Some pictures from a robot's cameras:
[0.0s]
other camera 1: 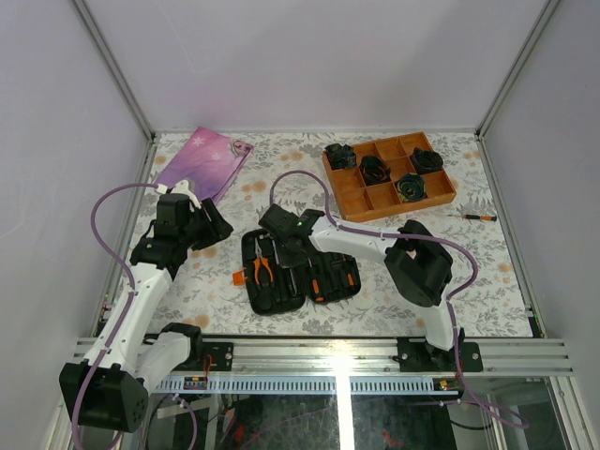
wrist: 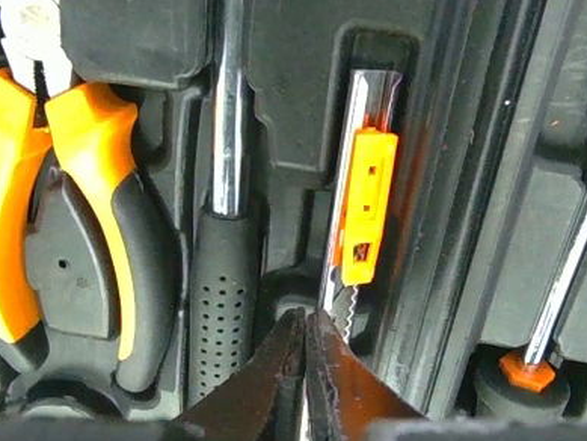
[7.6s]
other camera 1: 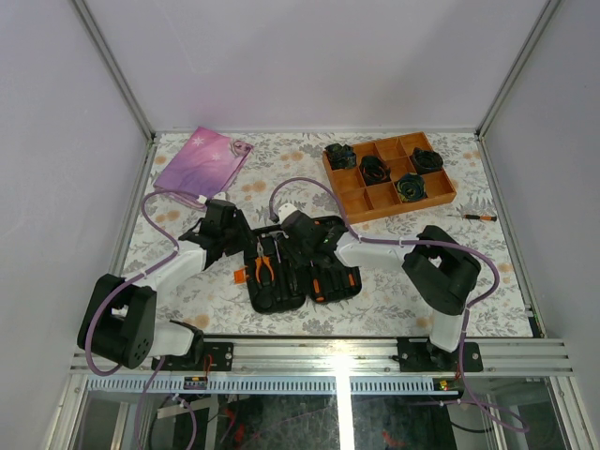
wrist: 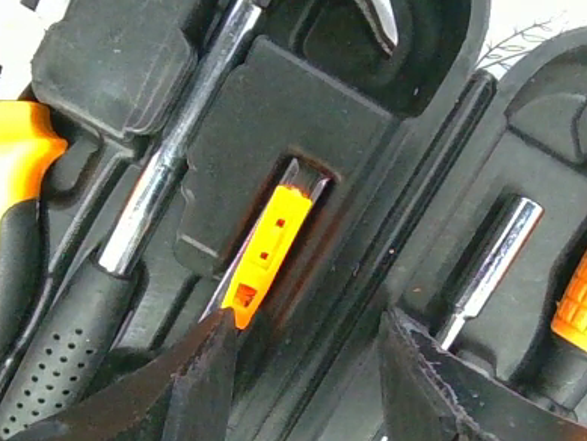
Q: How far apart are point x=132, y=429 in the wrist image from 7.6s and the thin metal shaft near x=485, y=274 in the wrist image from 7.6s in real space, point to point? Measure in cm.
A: 10.4 centimeters
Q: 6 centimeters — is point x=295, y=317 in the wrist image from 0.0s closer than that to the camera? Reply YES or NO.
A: NO
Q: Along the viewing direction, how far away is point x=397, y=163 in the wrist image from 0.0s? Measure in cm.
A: 13.3 centimeters
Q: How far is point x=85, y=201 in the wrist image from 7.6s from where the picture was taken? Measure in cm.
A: 15.9 centimeters
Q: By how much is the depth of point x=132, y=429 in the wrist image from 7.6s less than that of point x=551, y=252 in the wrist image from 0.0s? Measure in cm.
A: 6.4 centimeters
